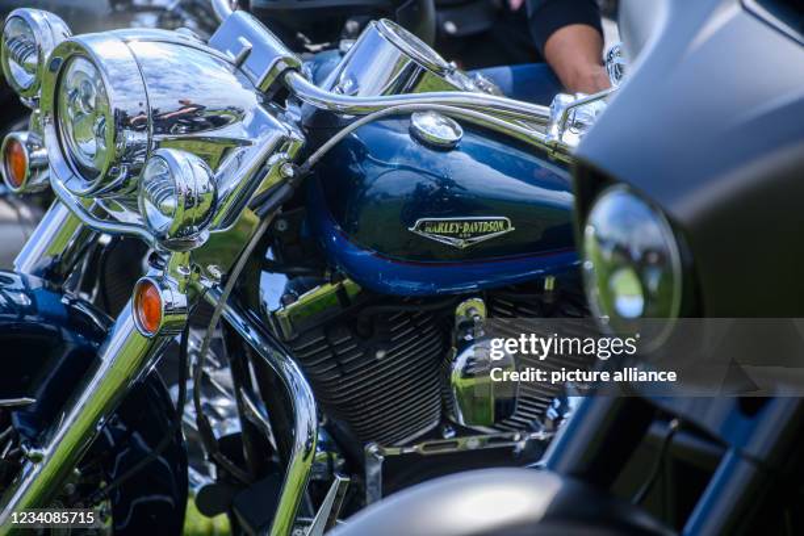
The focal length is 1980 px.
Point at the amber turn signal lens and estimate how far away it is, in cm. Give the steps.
Pixel: (147, 306)
Endpoints: (145, 280), (150, 334)
Size in the image = √((150 - 145)² + (334 - 280)²) = 54 px
True size ≈ 7.5 cm
Depth = focal length × true size / size in the image = 1980 × 7.5 / 54 = 275.0 cm
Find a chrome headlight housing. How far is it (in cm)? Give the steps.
Pixel: (95, 114)
Endpoints: (89, 34), (100, 196)
Size in the image = √((100 - 89)² + (196 - 34)²) = 162 px
True size ≈ 21.9 cm
Depth = focal length × true size / size in the image = 1980 × 21.9 / 162 = 267.7 cm
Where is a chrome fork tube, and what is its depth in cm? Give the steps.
Pixel: (54, 245)
Endpoints: (30, 275), (75, 217)
Size in the image = √((75 - 30)² + (275 - 217)²) = 73 px
True size ≈ 11.2 cm
Depth = focal length × true size / size in the image = 1980 × 11.2 / 73 = 303.8 cm
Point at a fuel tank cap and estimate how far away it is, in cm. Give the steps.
Pixel: (435, 129)
Endpoints: (410, 121), (461, 137)
Size in the image = √((461 - 410)² + (137 - 121)²) = 53 px
True size ≈ 7.6 cm
Depth = focal length × true size / size in the image = 1980 × 7.6 / 53 = 283.9 cm
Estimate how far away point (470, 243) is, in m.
2.797
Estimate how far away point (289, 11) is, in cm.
310.7
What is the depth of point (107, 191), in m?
2.682
